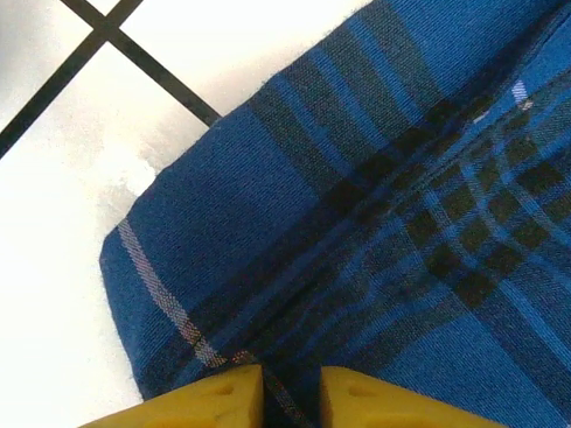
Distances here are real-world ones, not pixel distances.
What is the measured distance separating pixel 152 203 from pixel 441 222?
6.2 cm

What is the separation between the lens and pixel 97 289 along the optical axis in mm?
107

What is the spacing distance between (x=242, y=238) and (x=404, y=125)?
0.139 ft

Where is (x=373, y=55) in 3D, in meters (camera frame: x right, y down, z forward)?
(0.018, -0.033, 0.097)

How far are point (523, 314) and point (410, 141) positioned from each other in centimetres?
4.3

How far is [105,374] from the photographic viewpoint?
10.7cm

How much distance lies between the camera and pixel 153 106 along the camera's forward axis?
10.8cm

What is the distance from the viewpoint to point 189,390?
0.256 ft

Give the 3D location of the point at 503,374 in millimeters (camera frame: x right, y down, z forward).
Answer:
(45, 33, 94)

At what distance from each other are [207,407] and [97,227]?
54 millimetres

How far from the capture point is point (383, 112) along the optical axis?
9.9cm

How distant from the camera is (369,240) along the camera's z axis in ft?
0.329

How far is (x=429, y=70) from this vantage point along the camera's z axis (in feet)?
0.314

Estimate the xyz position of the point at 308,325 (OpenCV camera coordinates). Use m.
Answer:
(0.005, 0.024, 0.097)

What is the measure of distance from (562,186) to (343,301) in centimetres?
5.6

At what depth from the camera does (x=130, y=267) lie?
9.2 cm

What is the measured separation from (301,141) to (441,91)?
32mm

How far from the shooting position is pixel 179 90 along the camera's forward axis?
109 mm
